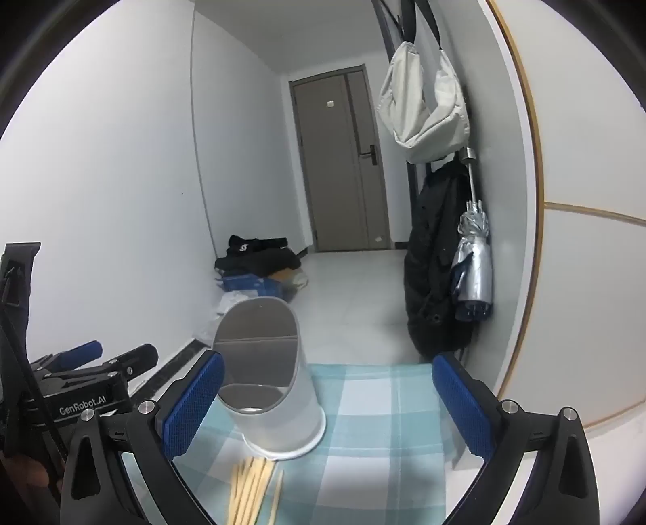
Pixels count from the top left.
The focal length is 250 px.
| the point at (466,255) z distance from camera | 40.1 centimetres |
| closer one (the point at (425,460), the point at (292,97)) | The point at (425,460) |
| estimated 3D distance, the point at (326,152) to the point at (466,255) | 235.8 centimetres |
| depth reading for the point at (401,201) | 234.4 centimetres |
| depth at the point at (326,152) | 235.7 centimetres |
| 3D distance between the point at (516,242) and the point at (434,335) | 28.3 centimetres |
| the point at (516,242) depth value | 29.0 centimetres |
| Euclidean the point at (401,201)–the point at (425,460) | 242.6 centimetres |
